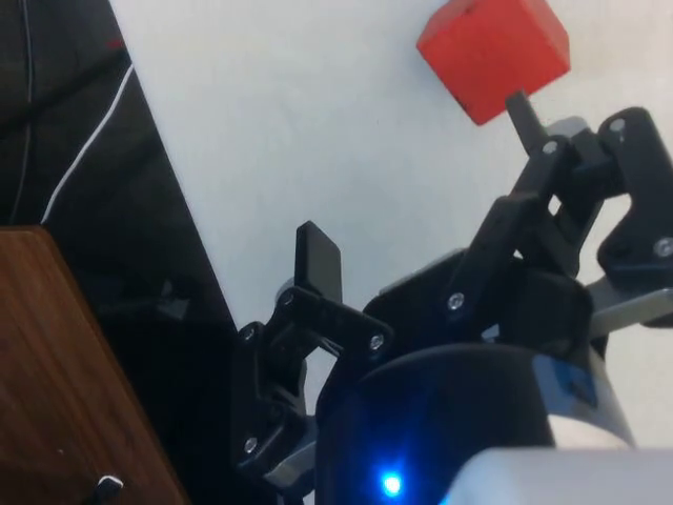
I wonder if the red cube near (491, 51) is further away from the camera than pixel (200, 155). No.
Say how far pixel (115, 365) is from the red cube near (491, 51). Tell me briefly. 23 inches or so.
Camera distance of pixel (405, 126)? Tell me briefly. 17 inches from the camera.
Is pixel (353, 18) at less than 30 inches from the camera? Yes.
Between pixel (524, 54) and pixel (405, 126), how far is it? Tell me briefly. That's roughly 4 inches.
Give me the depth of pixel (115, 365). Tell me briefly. Around 29 inches.
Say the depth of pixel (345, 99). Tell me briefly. Maybe 17 inches.
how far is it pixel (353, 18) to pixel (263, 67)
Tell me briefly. I'd say 3 inches.
